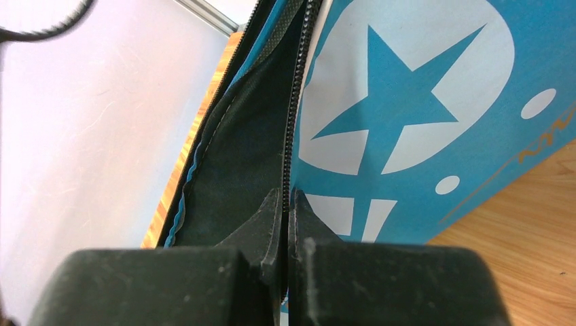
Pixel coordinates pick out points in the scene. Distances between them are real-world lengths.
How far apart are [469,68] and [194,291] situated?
17.0cm

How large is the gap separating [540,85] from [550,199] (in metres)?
0.079

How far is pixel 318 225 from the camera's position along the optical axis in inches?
3.79

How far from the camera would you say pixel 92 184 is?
0.660m

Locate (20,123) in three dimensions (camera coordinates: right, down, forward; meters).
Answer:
(-0.516, -0.073, 0.563)

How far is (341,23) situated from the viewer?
4.84 inches

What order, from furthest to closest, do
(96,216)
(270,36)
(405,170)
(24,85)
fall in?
(96,216)
(24,85)
(405,170)
(270,36)

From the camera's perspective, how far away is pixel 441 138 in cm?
17.3

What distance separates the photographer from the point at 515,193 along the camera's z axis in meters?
0.204

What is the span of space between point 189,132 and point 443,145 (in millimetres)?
603

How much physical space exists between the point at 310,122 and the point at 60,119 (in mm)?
663

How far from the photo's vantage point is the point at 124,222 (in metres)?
0.721

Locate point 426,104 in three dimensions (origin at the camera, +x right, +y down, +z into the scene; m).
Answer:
(0.077, -0.030, 0.157)

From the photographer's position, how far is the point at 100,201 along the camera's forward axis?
0.679 metres

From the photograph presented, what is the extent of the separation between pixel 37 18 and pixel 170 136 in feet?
1.088

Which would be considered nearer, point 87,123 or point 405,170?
point 405,170

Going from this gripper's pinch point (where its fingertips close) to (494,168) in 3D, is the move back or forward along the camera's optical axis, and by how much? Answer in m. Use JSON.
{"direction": "forward", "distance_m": 0.051}

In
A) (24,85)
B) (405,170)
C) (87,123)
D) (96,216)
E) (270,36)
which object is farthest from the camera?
(96,216)

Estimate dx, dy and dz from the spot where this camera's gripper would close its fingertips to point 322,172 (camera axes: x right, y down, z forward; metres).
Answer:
(0.026, -0.012, 0.007)

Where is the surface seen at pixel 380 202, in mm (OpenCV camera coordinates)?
(62, 27, 189)

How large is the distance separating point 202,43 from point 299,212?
2.362 ft

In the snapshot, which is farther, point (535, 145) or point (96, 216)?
point (96, 216)

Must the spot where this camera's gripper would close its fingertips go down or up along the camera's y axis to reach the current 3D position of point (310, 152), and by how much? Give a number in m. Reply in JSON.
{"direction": "up", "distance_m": 0.023}

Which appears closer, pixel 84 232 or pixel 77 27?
pixel 77 27

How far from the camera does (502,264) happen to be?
0.647 ft

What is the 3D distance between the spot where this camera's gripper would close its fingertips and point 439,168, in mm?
115

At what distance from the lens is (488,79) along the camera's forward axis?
155 millimetres
